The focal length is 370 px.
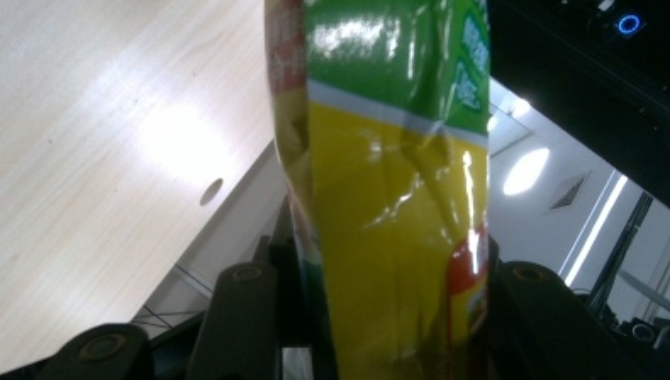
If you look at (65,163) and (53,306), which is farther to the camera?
(53,306)

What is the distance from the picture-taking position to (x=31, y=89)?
19.5cm

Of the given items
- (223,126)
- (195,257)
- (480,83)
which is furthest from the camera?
(195,257)

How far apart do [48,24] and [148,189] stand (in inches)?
8.53

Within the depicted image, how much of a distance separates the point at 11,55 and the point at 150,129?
0.465 feet

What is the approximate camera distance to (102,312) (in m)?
0.468

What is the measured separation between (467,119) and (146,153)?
13.22 inches

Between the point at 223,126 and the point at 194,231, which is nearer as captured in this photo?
the point at 223,126

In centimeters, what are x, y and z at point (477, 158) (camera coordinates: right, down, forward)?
(2.4, -0.5, 6.2)

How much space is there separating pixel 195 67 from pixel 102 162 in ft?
0.361

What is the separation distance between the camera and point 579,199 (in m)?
3.085

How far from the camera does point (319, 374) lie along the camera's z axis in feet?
0.229

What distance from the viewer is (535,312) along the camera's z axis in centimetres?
6.3

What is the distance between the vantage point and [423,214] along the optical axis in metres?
0.061

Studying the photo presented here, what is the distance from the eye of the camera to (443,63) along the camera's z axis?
58 mm

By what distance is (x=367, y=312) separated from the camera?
6.3 cm

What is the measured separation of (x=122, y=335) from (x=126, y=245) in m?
0.405

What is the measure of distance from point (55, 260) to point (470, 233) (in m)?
0.360

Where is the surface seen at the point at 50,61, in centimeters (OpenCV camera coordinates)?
(-15.3, -6.9, 19.5)

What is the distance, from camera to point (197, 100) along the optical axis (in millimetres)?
355

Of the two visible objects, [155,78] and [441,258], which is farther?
[155,78]

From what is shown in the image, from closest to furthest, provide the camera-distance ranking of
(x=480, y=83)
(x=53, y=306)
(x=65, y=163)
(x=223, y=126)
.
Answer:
(x=480, y=83) < (x=65, y=163) < (x=53, y=306) < (x=223, y=126)

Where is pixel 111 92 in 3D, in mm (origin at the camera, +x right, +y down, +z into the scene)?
(-152, -66, 248)
